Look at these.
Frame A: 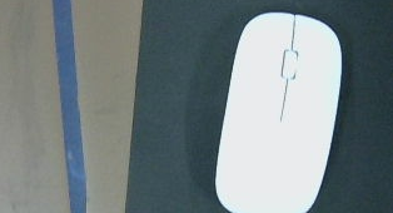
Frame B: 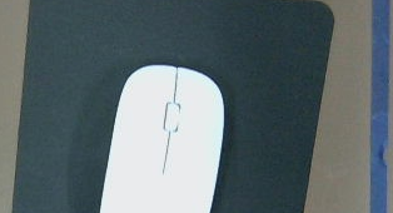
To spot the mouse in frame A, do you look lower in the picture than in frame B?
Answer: no
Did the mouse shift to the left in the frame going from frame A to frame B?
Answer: yes
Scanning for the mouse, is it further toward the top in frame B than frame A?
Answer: no
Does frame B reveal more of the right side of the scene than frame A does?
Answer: yes
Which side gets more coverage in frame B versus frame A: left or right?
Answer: right
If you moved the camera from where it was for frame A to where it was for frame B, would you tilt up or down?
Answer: up
